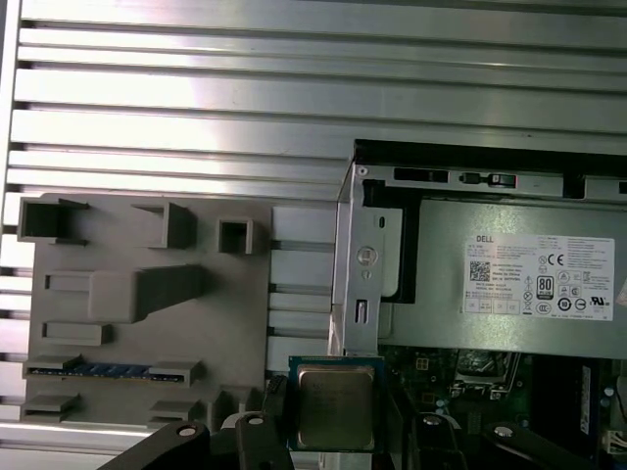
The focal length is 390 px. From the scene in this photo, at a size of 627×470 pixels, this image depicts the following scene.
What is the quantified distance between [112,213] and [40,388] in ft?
0.56

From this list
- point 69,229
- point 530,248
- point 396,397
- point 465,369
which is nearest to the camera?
point 396,397

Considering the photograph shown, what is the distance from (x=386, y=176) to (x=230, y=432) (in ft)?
0.43

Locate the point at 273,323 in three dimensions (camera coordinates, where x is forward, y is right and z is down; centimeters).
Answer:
(35.6, -3.7, 7.7)

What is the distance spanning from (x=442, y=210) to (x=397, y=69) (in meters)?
0.22

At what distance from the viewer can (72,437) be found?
1.149 ft

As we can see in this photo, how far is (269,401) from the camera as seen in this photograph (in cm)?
12.7

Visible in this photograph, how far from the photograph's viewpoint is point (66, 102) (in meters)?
0.37

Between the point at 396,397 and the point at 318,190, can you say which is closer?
the point at 396,397

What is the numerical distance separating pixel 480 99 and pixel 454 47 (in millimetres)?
56

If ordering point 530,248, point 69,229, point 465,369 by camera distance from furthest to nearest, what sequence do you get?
point 69,229
point 465,369
point 530,248

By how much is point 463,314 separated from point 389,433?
89 mm

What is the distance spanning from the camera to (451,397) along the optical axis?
13.13 inches

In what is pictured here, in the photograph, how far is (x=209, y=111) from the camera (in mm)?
367

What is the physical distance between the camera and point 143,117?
36.7 cm

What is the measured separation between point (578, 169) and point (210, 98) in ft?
1.01

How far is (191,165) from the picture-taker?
36.4cm

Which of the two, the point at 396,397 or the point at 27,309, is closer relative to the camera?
the point at 396,397

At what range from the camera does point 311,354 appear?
0.35 m

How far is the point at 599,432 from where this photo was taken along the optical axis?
0.30 m

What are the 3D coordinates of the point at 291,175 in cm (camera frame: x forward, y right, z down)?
(36.2, -2.1, -6.0)

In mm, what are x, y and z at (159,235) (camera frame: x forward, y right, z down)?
(355, -142, -4)

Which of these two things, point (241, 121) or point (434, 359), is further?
point (241, 121)
